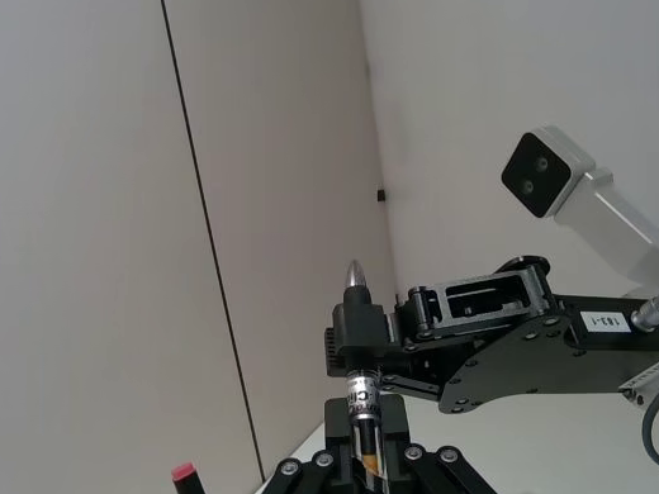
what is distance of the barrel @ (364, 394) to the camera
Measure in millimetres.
174 mm

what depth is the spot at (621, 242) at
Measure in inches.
10.8 in

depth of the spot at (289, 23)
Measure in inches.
23.9 in

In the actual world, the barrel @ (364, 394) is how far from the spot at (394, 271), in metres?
0.690 m

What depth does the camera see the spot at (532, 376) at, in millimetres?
217 mm

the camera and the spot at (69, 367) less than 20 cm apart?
no

